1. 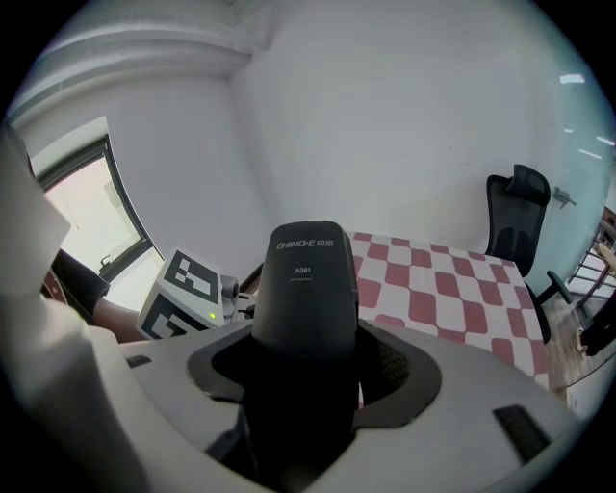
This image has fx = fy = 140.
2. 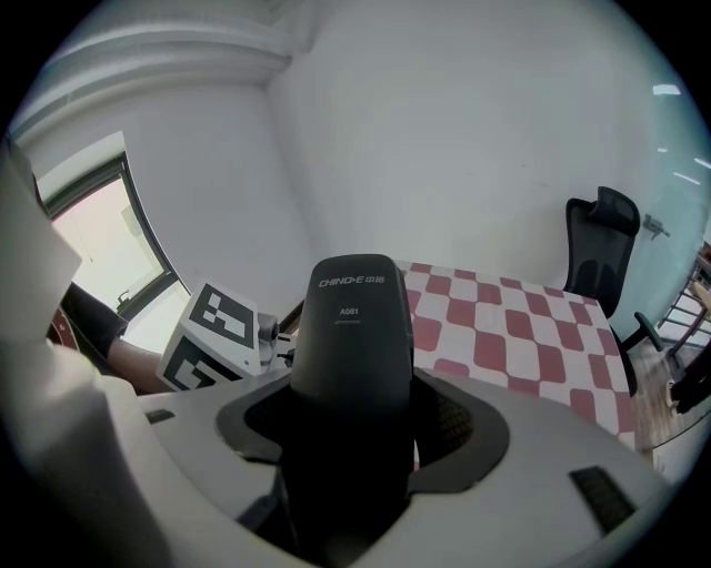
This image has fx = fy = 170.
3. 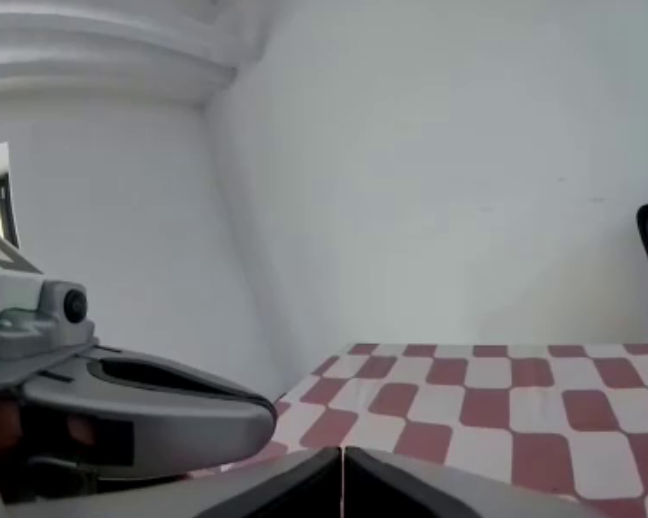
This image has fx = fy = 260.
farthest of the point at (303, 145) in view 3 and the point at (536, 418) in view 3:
the point at (303, 145) in view 3
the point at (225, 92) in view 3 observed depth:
1.319 metres
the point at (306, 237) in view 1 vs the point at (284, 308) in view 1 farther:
the point at (306, 237) in view 1
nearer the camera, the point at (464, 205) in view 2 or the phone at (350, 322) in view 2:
the phone at (350, 322) in view 2
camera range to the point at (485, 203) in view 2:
0.695 metres
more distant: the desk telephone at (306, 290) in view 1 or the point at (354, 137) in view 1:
the point at (354, 137) in view 1
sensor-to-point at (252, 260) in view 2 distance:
1.071 metres
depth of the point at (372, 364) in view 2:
0.076 metres
